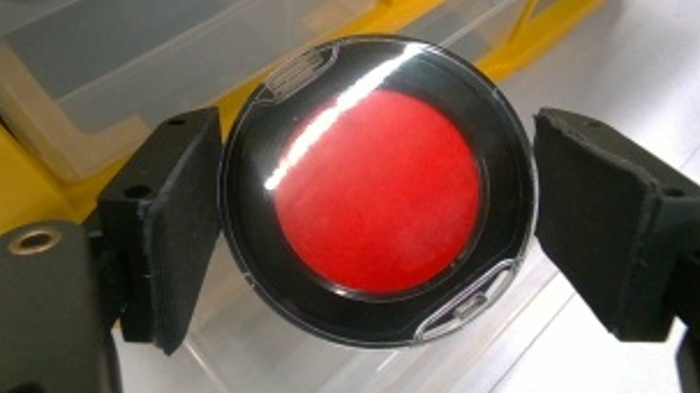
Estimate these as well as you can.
<question>width of the disc at [377, 193]?
(A) 90 mm
(B) 55 mm</question>
<answer>(B)</answer>
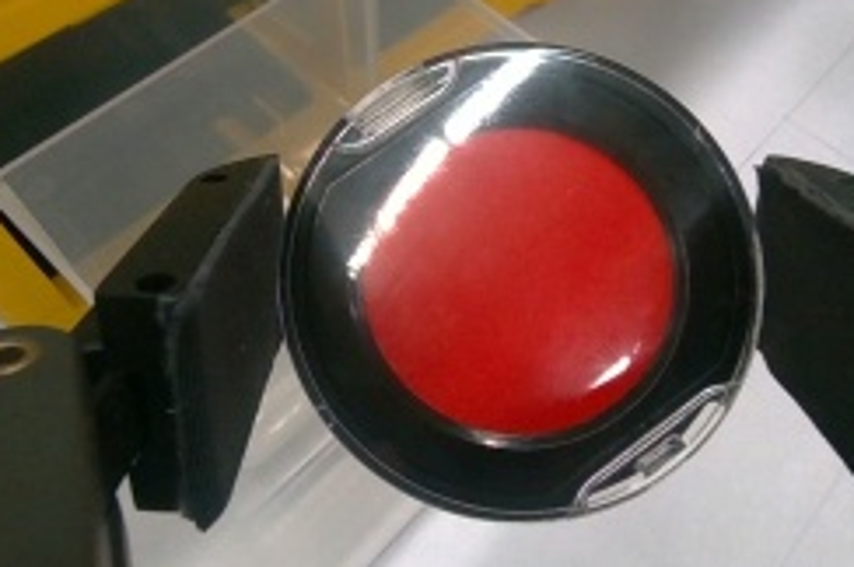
<question>width of the round red-centred disc at [519, 281]?
(A) 37 mm
(B) 71 mm</question>
<answer>(A)</answer>
